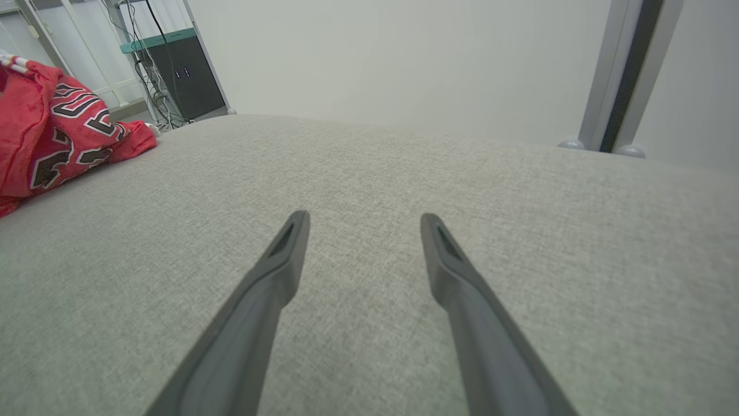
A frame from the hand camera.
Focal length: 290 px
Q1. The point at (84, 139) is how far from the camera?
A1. That's 0.278 meters.

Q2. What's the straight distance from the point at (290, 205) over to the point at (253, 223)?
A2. approx 0.025 meters

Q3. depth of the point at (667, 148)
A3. The camera is 0.378 meters from the point at (667, 148).

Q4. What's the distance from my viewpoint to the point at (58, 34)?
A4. Somewhere near 1.644 meters.

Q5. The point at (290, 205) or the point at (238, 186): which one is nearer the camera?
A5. That's the point at (290, 205).

